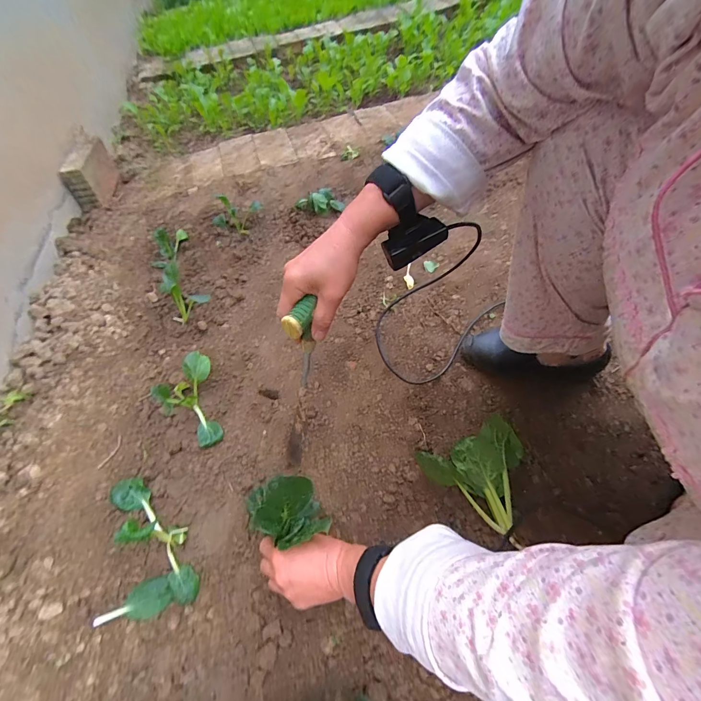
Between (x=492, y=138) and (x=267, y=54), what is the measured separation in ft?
5.113

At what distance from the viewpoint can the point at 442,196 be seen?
33.4 centimetres

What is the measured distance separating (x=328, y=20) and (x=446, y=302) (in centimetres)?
158.8

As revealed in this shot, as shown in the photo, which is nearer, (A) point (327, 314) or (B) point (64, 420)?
(A) point (327, 314)

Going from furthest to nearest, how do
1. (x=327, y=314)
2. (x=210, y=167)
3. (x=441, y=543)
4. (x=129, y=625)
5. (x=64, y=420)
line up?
(x=210, y=167), (x=64, y=420), (x=129, y=625), (x=327, y=314), (x=441, y=543)

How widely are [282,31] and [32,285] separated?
5.066 feet

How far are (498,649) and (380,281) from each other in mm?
653

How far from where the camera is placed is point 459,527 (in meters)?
0.490

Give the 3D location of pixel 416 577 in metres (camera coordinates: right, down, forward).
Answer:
(0.052, 0.181, 0.269)

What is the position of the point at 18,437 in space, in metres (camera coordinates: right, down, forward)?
(-0.493, 0.129, 0.502)

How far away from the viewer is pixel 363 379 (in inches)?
24.86

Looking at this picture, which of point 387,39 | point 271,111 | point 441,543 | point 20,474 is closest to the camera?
point 441,543

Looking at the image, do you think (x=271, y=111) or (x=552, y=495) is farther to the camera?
(x=271, y=111)

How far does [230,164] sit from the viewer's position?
974mm

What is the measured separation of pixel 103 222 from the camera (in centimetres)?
83.3

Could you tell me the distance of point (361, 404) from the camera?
60.3cm

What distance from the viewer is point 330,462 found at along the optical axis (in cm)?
54.6

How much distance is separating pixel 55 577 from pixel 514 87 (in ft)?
2.386

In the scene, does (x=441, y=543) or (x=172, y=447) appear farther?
(x=172, y=447)

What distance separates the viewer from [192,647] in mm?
422

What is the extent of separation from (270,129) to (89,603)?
1.221 m

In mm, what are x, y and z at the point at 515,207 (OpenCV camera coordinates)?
(406, -353, 833)

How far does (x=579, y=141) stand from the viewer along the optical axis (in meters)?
0.278
